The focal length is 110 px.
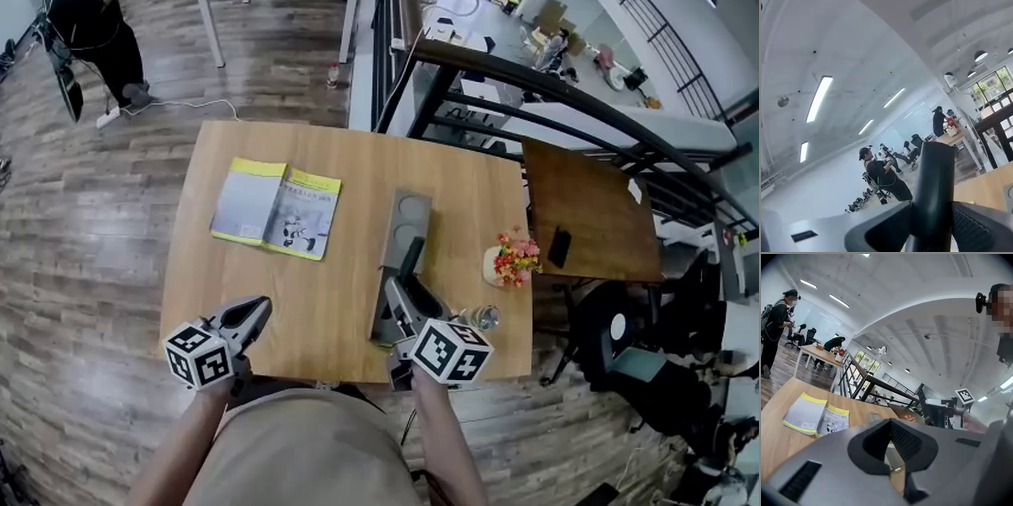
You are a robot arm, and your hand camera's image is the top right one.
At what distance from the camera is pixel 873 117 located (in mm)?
6227

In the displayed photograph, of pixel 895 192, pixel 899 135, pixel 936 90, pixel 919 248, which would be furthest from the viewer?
pixel 899 135

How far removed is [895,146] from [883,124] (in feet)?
4.397

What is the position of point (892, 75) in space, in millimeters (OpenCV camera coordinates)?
(118, -1981, 4505)

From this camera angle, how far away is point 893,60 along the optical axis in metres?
3.758

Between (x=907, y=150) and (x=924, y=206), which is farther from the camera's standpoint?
(x=907, y=150)

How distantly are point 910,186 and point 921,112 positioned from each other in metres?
3.472

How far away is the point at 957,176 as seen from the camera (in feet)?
5.635

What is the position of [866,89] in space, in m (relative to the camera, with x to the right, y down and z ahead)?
(-0.810, -1.403, 4.641)

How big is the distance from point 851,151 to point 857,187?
1.865m

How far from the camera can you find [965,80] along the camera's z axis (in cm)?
514.0

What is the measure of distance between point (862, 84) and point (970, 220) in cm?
455.4

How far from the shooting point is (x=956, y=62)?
436.5 centimetres

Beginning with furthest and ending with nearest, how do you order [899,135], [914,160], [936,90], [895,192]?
[899,135] → [936,90] → [914,160] → [895,192]

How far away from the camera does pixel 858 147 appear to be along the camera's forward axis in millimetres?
6629

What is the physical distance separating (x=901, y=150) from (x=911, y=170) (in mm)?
1598

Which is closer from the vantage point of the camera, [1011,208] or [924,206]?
[924,206]

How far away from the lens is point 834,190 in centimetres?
464.7

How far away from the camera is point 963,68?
15.645 feet

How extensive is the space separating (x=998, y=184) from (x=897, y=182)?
1.876 m

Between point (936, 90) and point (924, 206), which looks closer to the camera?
point (924, 206)

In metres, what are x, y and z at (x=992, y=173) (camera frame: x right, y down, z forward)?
(0.585, 0.261, 0.407)

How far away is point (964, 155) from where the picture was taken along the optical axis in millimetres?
2222
